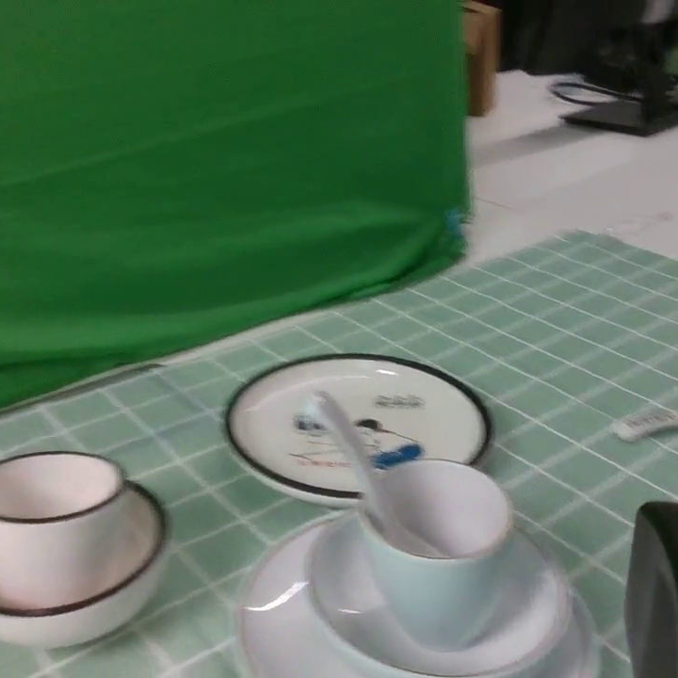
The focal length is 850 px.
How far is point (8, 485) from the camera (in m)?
0.441
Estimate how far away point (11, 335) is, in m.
0.634
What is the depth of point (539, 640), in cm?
40.7
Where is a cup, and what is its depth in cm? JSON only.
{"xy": [452, 507], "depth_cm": 43.6}
